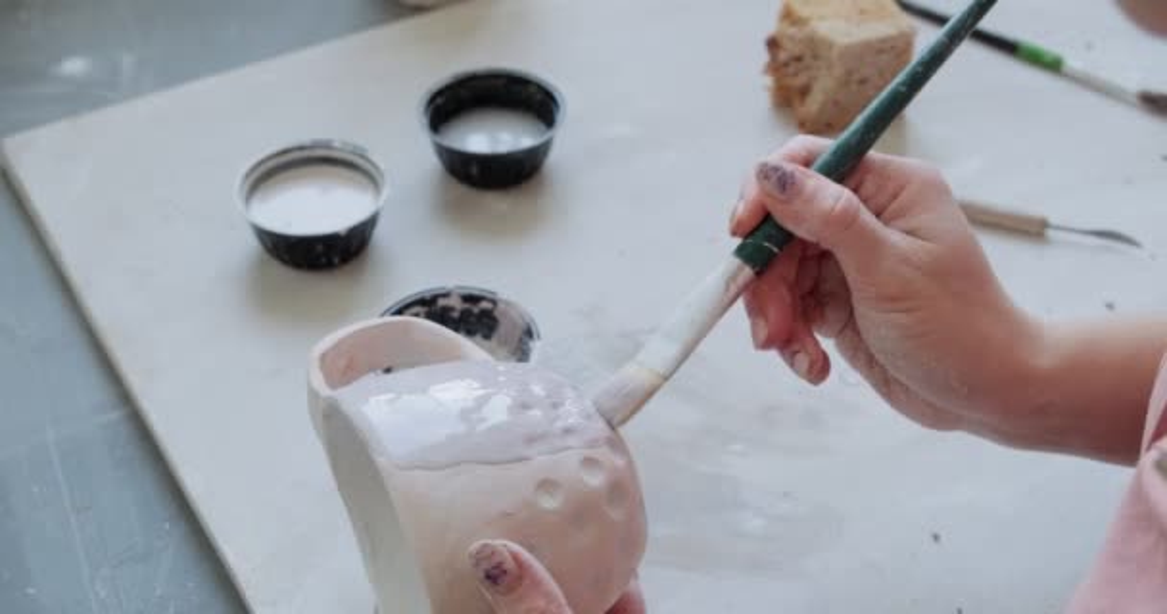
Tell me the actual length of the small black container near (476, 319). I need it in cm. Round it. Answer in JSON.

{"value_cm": 7}

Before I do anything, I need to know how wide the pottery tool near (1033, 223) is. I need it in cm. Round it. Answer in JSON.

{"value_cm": 1}

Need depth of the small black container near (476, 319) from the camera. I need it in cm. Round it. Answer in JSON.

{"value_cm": 81}

